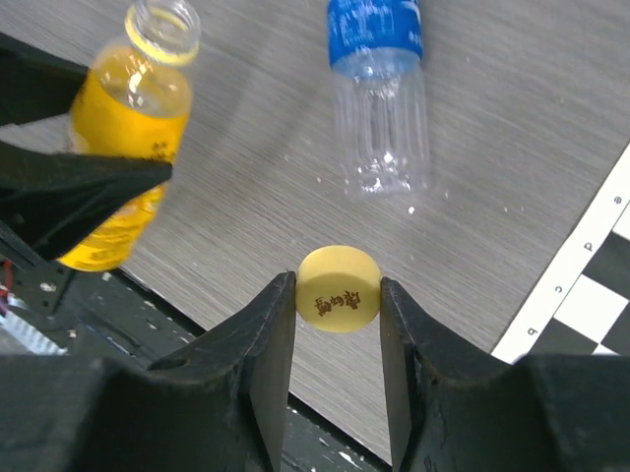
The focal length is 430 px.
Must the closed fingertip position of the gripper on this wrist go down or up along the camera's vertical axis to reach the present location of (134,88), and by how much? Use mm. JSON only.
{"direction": "up", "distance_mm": 87}

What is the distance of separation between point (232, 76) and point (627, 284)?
0.353 m

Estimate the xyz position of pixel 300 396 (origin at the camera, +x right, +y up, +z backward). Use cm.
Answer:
(-1.2, -14.1, -37.2)

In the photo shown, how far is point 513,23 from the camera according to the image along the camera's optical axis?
0.986 ft

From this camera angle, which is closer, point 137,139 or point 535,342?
point 137,139

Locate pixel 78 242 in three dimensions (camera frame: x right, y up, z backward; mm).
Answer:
(-125, -3, -234)

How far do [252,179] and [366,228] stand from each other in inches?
4.33

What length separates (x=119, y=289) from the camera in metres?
0.429

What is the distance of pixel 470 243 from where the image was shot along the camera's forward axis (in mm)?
319

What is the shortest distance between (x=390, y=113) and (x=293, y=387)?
0.243 meters

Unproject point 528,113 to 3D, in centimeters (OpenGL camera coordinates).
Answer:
(15.6, 9.0, -30.0)

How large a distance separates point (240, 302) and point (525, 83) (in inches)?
11.50

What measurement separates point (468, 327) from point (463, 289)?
30mm

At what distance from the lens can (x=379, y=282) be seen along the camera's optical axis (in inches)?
5.47

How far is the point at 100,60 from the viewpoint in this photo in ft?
0.691

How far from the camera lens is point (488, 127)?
1.017ft

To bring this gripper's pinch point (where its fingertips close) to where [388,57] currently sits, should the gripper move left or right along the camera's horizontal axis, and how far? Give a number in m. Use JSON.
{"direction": "right", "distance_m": 0.041}

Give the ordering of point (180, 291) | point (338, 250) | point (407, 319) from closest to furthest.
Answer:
point (407, 319)
point (338, 250)
point (180, 291)

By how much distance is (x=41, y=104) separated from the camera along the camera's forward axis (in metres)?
0.238

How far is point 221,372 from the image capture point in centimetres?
6.7

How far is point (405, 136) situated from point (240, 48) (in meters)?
0.170

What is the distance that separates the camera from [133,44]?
7.76 inches

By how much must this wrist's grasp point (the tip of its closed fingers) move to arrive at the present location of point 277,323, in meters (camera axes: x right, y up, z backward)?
(-0.017, -0.004, 0.043)

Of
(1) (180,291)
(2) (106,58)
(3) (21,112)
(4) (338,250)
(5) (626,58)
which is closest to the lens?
(4) (338,250)

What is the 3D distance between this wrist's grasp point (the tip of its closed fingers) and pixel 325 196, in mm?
212

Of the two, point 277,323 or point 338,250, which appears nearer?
point 277,323
